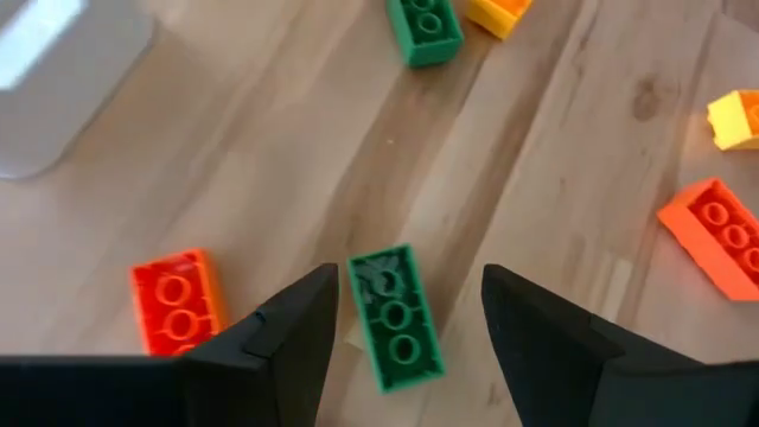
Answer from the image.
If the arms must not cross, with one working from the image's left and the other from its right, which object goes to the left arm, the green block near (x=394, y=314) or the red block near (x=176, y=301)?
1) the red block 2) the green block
1
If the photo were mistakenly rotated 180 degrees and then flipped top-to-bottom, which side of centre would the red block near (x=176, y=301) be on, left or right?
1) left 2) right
2
